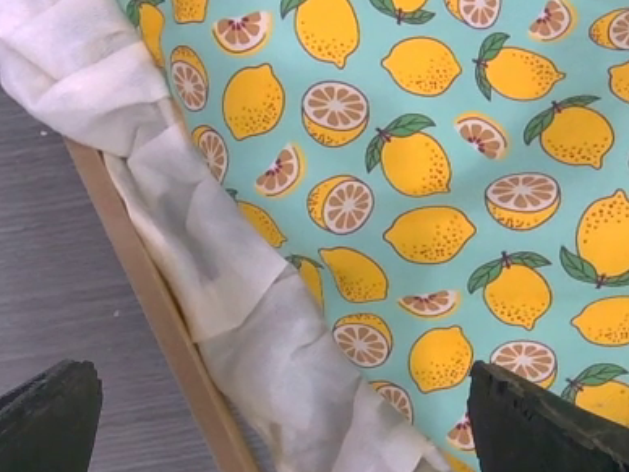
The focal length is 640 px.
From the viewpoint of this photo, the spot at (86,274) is 325 millimeters away.
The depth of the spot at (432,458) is 223 millimeters.
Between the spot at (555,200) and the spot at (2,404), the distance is 156 millimeters.
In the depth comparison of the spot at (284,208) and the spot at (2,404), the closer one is the spot at (2,404).
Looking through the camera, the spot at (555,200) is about 190 millimeters away.
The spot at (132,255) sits 232 millimeters from the camera.
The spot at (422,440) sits 216 millimeters from the camera.
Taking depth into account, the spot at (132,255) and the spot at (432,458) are 131 millimeters apart.
